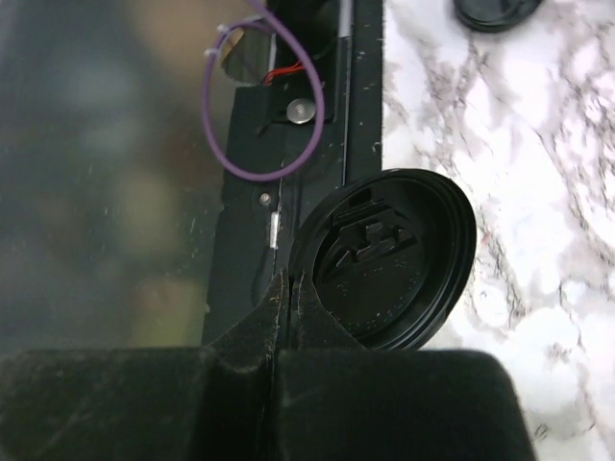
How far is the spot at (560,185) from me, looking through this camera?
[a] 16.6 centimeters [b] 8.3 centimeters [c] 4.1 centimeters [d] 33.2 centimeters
[d]

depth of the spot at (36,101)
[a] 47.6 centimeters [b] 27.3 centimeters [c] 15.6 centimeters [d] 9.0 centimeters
[a]

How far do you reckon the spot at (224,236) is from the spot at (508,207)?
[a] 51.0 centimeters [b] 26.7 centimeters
[b]

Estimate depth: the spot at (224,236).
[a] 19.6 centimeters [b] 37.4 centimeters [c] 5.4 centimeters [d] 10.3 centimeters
[b]

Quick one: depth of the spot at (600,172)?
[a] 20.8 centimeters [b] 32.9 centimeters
[b]

